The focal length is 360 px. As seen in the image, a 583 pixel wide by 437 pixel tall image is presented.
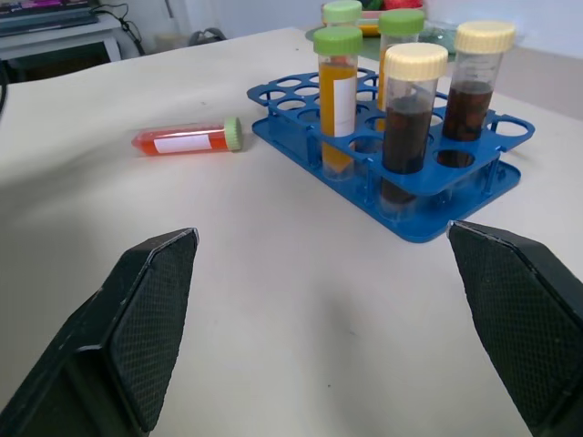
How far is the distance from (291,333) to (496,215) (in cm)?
16.7

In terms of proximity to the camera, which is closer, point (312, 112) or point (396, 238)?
point (396, 238)

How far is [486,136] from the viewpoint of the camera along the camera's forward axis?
0.851ft

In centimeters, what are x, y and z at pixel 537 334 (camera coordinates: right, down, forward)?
(4.6, 2.1, 6.5)

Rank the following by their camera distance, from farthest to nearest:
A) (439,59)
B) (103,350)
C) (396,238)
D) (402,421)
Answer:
(396,238) → (439,59) → (402,421) → (103,350)

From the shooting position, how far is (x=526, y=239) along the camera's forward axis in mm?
77

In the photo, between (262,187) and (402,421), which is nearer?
(402,421)

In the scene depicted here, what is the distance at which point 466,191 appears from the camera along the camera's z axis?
26.9 cm

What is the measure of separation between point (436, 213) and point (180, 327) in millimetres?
215

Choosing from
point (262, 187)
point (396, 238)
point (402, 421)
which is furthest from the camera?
point (262, 187)

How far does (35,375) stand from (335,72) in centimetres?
25.5

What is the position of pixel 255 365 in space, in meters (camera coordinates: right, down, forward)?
(-0.016, 0.073, 0.179)

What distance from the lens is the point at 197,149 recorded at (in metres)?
0.360

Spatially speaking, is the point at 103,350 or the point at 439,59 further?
the point at 439,59

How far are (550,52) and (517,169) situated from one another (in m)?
0.349

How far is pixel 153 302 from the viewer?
7.0 centimetres

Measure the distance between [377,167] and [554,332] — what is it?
189mm

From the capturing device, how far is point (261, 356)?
183 mm

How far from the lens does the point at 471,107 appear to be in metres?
0.243

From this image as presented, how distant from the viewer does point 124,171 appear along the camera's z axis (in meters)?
0.352

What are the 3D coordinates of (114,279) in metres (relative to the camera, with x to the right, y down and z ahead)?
(-0.033, 0.011, 0.068)

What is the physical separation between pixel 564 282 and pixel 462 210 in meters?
0.206

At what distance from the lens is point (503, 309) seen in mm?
76
